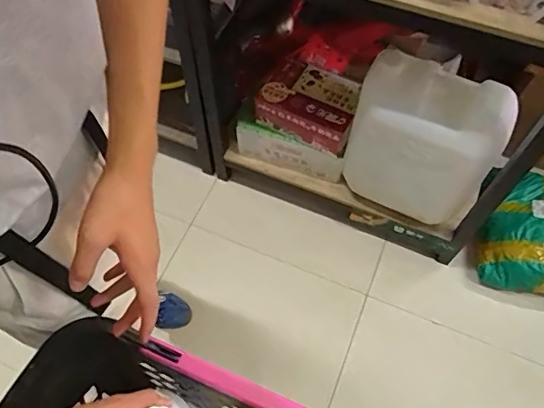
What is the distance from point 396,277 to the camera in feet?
4.64

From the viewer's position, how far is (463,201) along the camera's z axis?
116.5cm

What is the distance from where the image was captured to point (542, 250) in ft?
4.25

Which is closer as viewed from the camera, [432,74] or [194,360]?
[194,360]

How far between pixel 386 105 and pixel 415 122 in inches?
3.08

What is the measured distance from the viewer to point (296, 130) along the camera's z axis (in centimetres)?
129.0

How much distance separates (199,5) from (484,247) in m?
0.99

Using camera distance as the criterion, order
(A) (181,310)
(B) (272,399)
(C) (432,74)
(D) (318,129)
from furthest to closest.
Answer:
(A) (181,310) → (D) (318,129) → (C) (432,74) → (B) (272,399)

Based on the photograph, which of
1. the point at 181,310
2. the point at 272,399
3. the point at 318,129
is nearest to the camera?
the point at 272,399

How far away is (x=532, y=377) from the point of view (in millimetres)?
1276

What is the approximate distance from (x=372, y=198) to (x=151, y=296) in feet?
3.07

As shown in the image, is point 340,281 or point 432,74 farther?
point 340,281

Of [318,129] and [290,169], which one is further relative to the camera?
[290,169]

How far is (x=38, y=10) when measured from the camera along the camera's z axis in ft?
0.94

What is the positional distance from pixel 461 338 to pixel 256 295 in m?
0.59

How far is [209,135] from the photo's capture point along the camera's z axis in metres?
1.47

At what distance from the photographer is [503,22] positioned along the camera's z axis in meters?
0.78

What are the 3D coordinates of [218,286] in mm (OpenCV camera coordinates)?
(-164, 250, 1454)

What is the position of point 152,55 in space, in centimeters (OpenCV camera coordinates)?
(-10.9, -13.6, 43.7)

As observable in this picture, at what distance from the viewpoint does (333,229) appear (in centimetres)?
147.8

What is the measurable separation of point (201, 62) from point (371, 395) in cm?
98.5

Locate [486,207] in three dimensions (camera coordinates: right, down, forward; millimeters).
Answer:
(591, 9, 1330)

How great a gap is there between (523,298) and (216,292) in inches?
34.52
